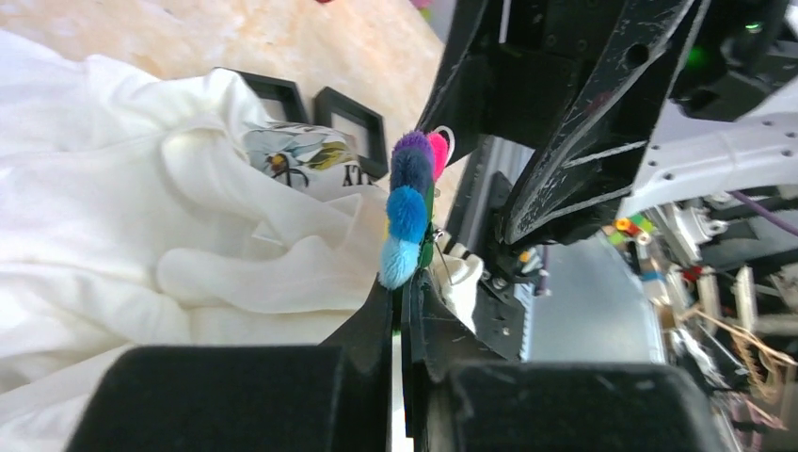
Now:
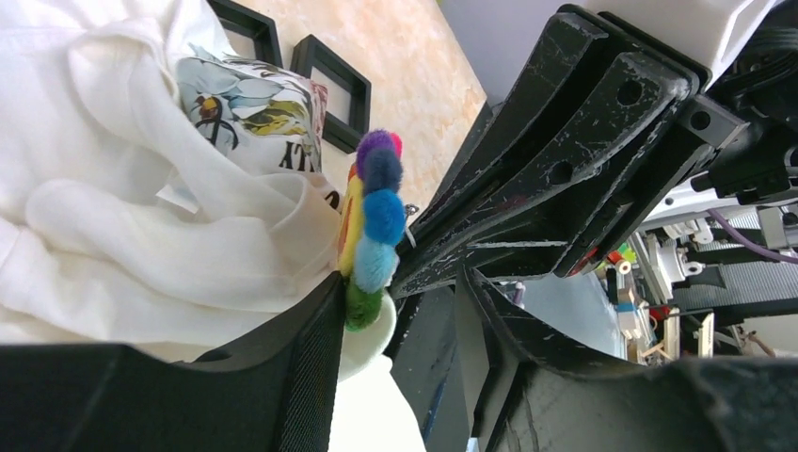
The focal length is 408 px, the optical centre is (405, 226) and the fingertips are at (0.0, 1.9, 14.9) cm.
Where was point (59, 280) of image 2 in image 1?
[191, 328]
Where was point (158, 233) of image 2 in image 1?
[249, 272]
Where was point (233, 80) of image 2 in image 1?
[289, 137]
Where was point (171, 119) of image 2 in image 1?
[254, 178]
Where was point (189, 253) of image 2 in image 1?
[276, 280]
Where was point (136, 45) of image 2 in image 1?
[208, 133]
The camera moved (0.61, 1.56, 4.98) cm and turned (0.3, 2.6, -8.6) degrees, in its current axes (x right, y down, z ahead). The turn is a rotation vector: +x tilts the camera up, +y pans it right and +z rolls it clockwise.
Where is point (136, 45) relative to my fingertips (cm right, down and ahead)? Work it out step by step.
Match in image 1: (208, 133)
Lens distortion: small
With the camera's turn undone = (208, 133) rotated by (-0.3, -2.6, 8.6) degrees = (201, 103)
Parallax in x = 201 - 136 = 65 px
Pixels from centre = 201 - 405 = -204 px
Depth = (focal length · move right - pixels from centre · move ahead) / parallax = (408 · 0.61 - (-204) · 4.98) / 65 = (248.88 - (-1015.92)) / 65 = 1264.8 / 65 = 19.5 cm
Right of the camera ≈ -13.0 cm
Down from the camera ≈ -8.8 cm
From the fingertips = (right, down, depth) - fingertips = (-13.0, -8.8, 19.5) - (0.0, 1.9, 14.9) = (-13.0, -10.7, 4.6) cm
If I closed now, would that point be between the fingertips? no
